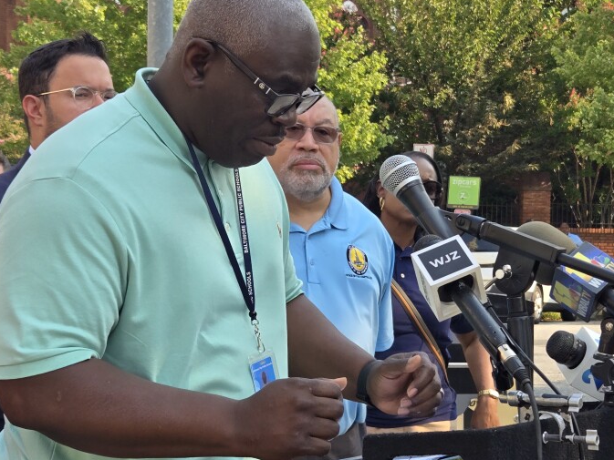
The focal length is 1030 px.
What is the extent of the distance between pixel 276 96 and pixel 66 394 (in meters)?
0.75

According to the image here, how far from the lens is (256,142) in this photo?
220 cm

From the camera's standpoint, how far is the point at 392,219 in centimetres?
524

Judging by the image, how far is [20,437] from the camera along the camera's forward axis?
83.2 inches

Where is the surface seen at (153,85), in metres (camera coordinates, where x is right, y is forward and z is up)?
(-0.34, 2.26, 0.32)

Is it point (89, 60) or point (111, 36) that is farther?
point (111, 36)

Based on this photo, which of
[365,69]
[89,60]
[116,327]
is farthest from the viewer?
[365,69]

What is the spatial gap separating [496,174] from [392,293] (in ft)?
92.6

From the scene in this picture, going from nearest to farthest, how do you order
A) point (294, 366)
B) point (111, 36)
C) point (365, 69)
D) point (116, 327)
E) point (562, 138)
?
point (116, 327) → point (294, 366) → point (111, 36) → point (365, 69) → point (562, 138)

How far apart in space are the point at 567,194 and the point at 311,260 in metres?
30.7

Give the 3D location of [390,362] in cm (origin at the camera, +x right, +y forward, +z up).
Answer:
(19, 236, -30)

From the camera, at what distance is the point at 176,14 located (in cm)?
2190

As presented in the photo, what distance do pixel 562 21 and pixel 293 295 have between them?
116 feet

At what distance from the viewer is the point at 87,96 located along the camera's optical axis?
13.0 ft

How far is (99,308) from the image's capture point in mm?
1898

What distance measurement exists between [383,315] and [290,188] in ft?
2.21

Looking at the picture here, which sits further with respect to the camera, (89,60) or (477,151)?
(477,151)

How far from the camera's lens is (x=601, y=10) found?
28.4 meters

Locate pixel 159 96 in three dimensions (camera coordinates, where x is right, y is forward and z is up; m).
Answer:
(-0.32, 2.23, 0.29)

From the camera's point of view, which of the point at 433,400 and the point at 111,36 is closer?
the point at 433,400

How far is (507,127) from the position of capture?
33038mm

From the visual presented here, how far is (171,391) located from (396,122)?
107 ft

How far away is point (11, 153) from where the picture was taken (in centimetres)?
2567
